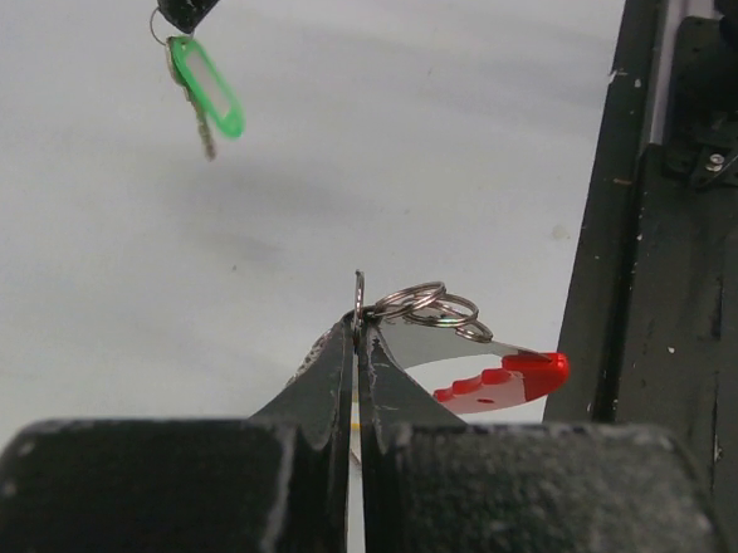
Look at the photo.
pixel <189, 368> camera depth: 34.9 cm
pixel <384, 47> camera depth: 49.2 cm
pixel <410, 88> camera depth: 46.4 cm
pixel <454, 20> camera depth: 50.6 cm
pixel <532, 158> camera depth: 42.3 cm
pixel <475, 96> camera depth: 45.7 cm
